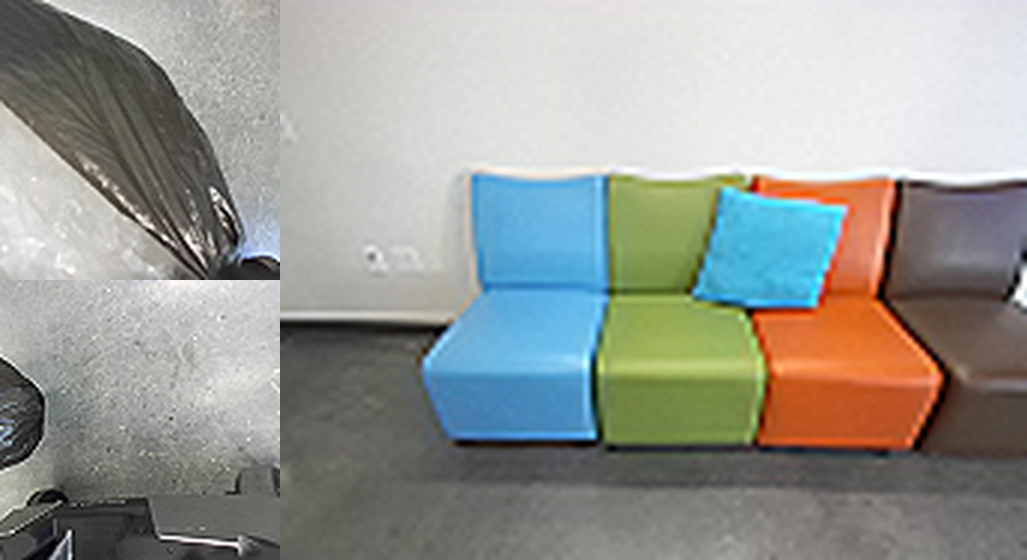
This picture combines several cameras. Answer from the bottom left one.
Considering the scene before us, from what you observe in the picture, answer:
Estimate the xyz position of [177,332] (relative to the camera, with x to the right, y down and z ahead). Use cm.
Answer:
(7.9, -19.1, 59.1)

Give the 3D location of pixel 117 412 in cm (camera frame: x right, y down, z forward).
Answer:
(-5.8, -1.9, 68.8)

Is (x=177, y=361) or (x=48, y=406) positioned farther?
(x=48, y=406)

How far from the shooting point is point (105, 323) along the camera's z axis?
665 millimetres

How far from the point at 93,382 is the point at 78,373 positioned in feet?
0.18

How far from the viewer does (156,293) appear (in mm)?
597

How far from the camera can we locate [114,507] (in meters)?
0.49

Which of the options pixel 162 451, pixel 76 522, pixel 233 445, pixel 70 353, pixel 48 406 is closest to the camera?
pixel 76 522

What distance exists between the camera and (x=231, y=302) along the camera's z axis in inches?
21.13

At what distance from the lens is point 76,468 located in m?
0.79

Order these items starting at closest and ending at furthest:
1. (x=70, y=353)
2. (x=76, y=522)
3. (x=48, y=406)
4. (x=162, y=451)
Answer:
1. (x=76, y=522)
2. (x=162, y=451)
3. (x=70, y=353)
4. (x=48, y=406)

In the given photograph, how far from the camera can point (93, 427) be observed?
0.73 m

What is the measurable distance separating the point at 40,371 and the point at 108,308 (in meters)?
0.29

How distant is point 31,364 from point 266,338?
0.64m

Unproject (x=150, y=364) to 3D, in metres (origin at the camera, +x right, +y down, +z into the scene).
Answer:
(0.023, -0.128, 0.629)

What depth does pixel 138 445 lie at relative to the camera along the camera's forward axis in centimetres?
67.6

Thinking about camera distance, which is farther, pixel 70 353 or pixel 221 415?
pixel 70 353

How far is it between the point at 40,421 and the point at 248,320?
455mm

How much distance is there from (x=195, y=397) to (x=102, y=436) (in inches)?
10.63

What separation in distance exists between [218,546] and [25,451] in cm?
40.3

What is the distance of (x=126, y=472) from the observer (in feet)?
2.31

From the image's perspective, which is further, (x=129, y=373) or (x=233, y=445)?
(x=129, y=373)

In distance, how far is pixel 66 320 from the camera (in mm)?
718
